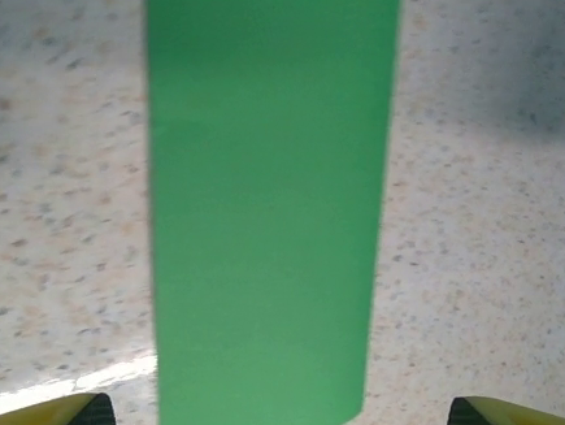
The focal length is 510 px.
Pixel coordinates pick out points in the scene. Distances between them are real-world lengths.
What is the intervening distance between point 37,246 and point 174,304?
5.0 centimetres

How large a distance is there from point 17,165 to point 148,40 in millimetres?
53

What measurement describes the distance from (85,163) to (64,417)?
0.295ft

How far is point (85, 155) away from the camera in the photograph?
14.9 centimetres

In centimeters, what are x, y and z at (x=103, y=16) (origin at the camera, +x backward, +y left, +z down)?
(-14.4, 5.1, -5.6)

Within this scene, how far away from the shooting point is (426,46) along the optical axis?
0.707ft

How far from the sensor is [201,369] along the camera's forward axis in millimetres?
185

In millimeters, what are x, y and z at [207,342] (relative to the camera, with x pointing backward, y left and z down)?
(-184, 28, 48)

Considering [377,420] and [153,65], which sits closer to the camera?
[153,65]

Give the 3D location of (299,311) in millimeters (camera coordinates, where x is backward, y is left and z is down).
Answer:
(-205, -7, 40)

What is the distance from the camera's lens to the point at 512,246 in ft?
0.920

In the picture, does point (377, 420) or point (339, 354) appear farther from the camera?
point (377, 420)

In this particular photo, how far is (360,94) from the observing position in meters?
0.201

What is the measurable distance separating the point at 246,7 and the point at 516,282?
219 mm

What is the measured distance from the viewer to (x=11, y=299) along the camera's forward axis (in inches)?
5.68

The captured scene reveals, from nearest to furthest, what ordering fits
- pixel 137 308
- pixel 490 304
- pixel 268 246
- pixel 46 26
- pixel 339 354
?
pixel 46 26, pixel 137 308, pixel 268 246, pixel 339 354, pixel 490 304

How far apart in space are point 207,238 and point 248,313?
0.036 meters

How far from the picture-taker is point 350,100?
19.9cm

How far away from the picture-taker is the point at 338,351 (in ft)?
0.728

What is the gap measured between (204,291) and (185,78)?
7.3cm

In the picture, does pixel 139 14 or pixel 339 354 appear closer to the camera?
pixel 139 14

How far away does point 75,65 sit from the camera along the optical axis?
143mm

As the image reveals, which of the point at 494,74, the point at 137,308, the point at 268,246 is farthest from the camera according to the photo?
the point at 494,74
